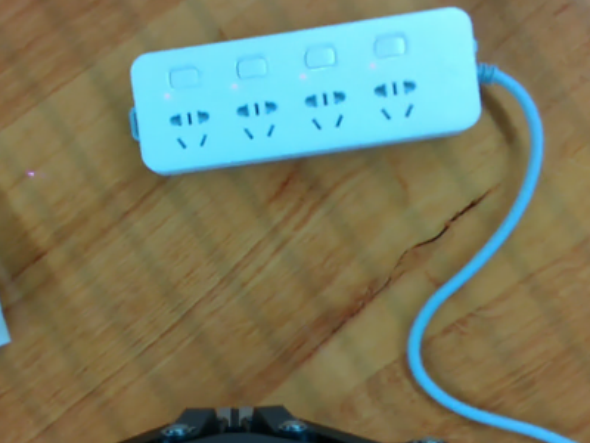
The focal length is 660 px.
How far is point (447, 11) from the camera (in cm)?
40.1
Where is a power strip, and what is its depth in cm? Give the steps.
Location: (344, 87)
Opposite edges: (295, 32), (314, 155)
Span in pixels = sqrt((314 - 295)**2 + (155 - 32)**2) = 124 px
Real span ~ 7.5 cm
Distance from the camera = focal length * real span / span in pixels = 660 * 7.5 / 124 = 39.9 cm
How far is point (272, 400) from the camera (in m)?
0.447
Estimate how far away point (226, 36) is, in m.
0.439
